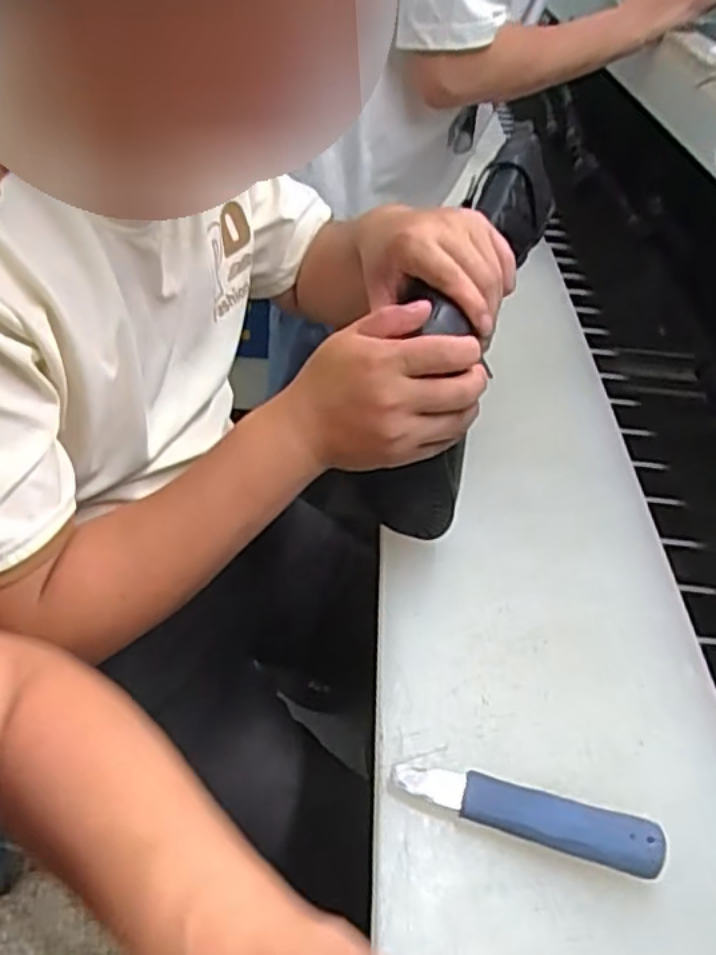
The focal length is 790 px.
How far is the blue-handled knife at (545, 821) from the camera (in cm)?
47.0
